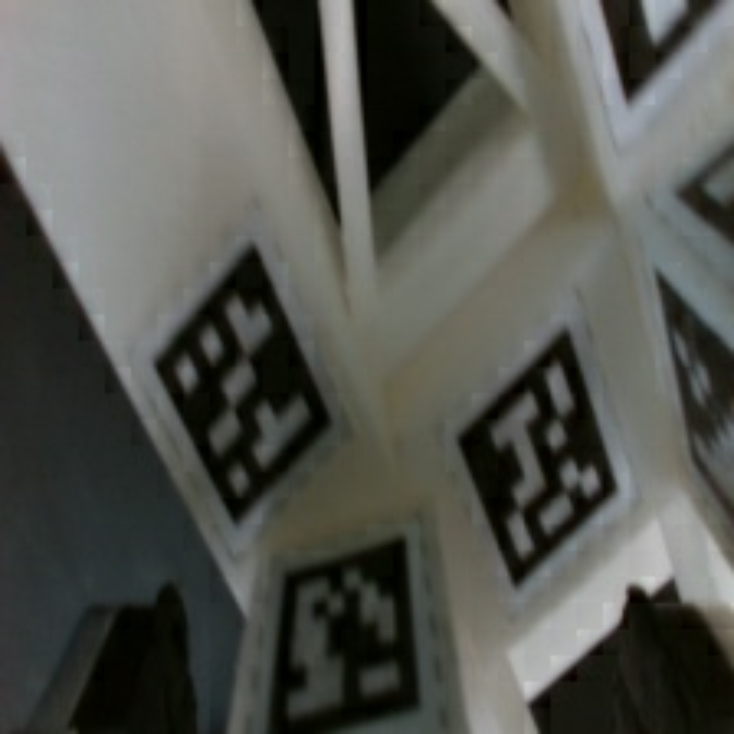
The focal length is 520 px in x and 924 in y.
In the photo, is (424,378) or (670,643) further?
(424,378)

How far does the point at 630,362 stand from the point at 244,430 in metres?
0.06

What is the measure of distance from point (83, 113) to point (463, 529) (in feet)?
0.23

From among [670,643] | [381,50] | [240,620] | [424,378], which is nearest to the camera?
[670,643]

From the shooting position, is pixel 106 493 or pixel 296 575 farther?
pixel 106 493

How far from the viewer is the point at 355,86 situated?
0.08 metres

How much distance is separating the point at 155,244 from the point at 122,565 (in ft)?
0.51

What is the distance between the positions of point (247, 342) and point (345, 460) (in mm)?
20

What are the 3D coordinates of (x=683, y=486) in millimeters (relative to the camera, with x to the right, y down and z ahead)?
(53, 12, 88)

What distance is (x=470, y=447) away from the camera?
0.286 feet

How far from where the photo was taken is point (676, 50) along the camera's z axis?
0.07 meters

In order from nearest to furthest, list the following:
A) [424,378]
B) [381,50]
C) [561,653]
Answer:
[424,378] → [381,50] → [561,653]

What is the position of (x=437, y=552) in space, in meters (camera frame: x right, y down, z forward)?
(0.010, 0.017, 0.082)

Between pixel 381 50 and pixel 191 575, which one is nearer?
pixel 381 50

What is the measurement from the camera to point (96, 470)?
0.20m

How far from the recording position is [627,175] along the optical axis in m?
0.08

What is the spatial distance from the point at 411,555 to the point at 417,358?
0.78 inches

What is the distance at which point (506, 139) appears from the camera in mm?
88

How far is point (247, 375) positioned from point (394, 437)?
0.03 m

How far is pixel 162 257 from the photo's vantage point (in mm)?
78

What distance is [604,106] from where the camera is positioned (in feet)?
0.25

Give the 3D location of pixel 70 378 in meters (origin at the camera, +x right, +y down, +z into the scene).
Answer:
(-0.110, 0.004, 0.190)

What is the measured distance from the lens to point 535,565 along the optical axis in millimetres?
93
